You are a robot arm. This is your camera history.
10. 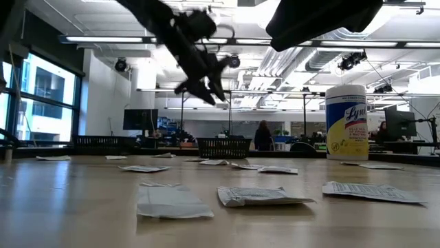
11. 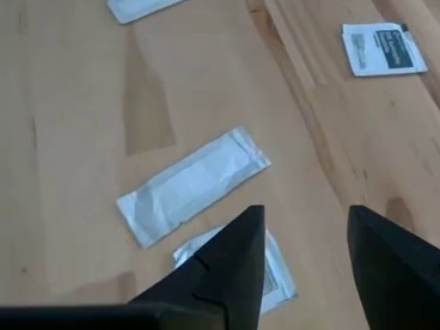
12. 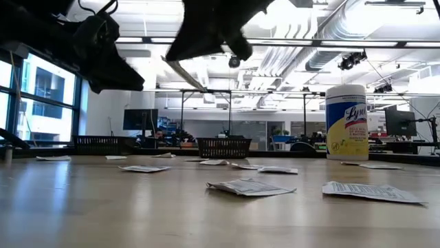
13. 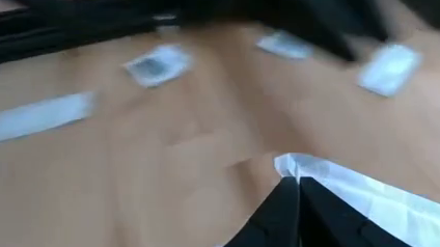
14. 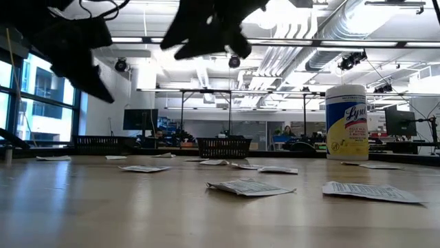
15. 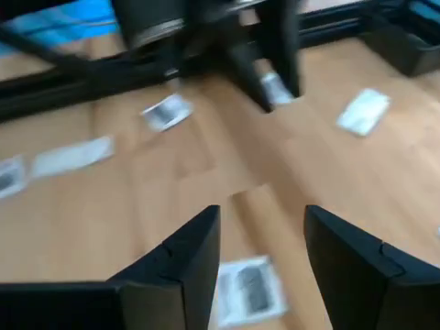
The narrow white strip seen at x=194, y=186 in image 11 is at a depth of 23.5 cm.
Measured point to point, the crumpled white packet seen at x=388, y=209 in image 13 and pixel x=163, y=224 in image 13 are 17.6 cm apart.
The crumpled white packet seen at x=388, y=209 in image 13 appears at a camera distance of 24.7 cm.
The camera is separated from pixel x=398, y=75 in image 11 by 26.6 cm.
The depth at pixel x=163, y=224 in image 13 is 26.3 cm.
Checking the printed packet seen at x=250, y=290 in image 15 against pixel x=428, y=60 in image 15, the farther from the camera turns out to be pixel x=428, y=60 in image 15.
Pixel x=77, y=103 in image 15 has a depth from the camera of 41.3 cm.
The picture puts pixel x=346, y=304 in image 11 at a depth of 20.0 cm.
